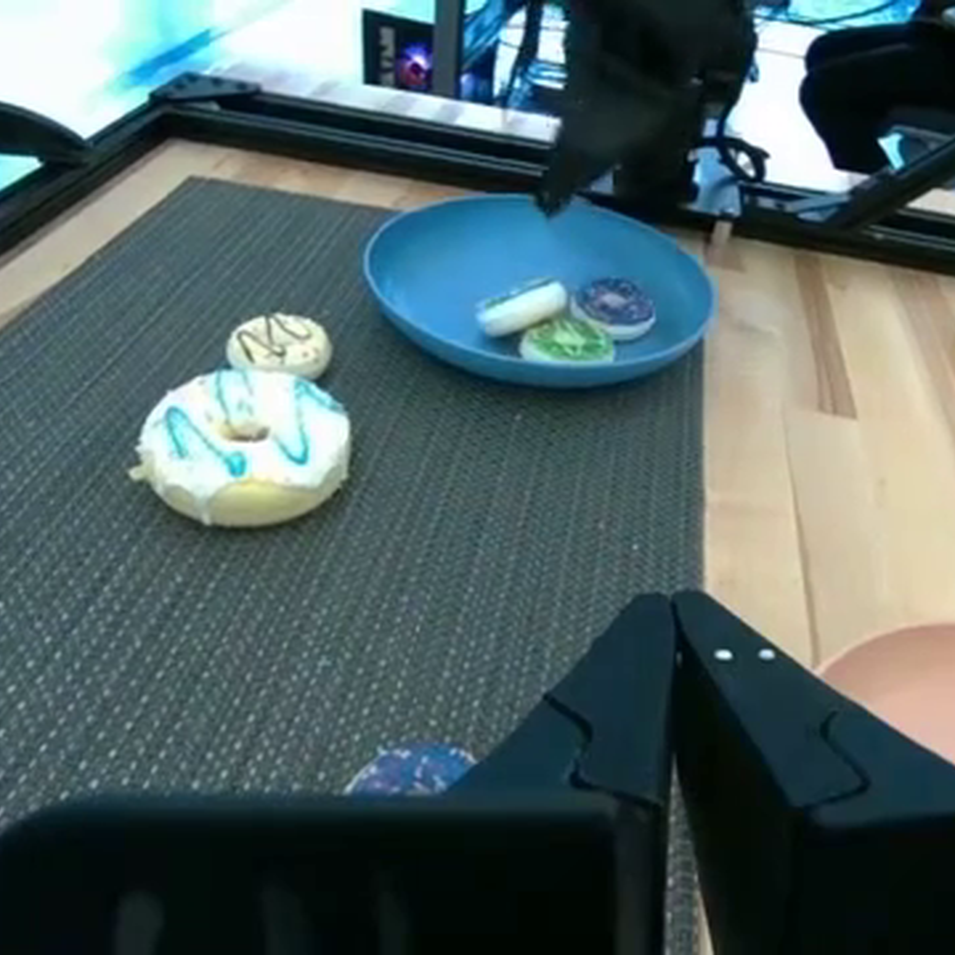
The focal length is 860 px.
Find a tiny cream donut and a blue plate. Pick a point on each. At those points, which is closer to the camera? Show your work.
Tiny cream donut: at (277, 343), depth ≈ 42.3 cm
Blue plate: at (439, 266), depth ≈ 53.1 cm
Comparison: 42.3 < 53.1
Closer: tiny cream donut
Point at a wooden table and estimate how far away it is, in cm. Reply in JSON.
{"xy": [908, 478], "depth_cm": 45.1}
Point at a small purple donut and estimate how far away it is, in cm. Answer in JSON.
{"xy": [407, 773], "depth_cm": 26.2}
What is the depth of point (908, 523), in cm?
42.1
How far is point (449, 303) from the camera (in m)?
0.509
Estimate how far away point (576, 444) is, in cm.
42.8
